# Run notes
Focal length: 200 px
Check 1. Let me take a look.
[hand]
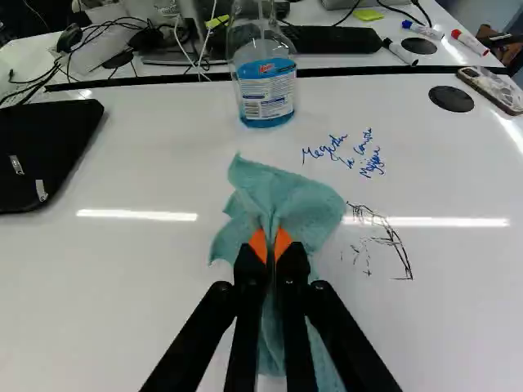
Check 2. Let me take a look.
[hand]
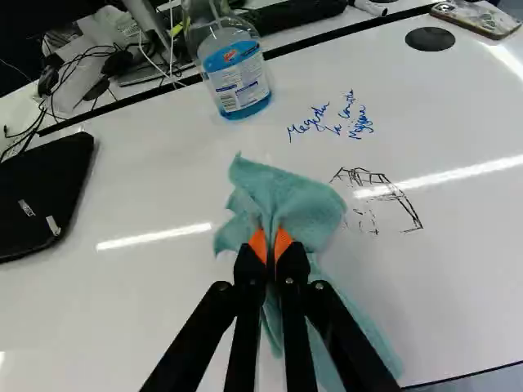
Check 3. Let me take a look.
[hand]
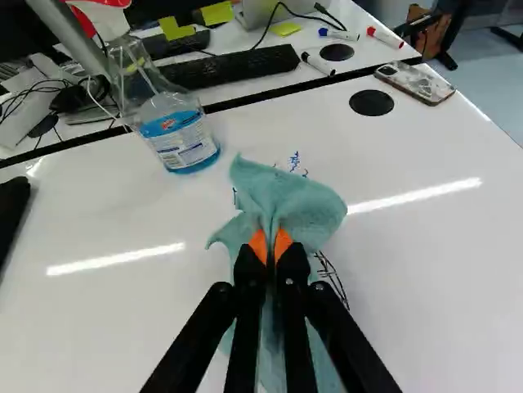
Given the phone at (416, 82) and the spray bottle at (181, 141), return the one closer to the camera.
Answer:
the spray bottle
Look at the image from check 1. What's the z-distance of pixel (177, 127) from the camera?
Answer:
15.8in
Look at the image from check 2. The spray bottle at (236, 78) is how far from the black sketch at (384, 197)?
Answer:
11.6in
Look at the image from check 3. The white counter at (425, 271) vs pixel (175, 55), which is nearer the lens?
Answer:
the white counter at (425, 271)
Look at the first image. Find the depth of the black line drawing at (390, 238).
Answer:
10.7in
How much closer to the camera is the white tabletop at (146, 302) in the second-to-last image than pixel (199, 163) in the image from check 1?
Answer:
3.5in
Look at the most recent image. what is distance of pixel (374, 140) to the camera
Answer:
14.6in
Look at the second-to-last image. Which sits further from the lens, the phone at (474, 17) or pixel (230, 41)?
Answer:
the phone at (474, 17)
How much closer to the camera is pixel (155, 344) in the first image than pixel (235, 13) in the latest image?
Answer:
18.3in
